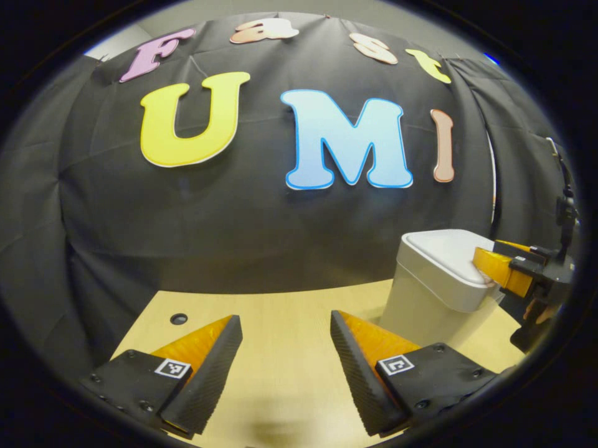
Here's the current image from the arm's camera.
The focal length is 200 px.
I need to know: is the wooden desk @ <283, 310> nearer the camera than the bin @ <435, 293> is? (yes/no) no
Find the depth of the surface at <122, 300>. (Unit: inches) 20.2
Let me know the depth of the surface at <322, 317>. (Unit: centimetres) 50.0
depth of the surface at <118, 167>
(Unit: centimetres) 39.4
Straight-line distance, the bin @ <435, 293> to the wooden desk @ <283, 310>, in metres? 0.422
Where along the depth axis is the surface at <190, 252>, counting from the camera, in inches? 20.2
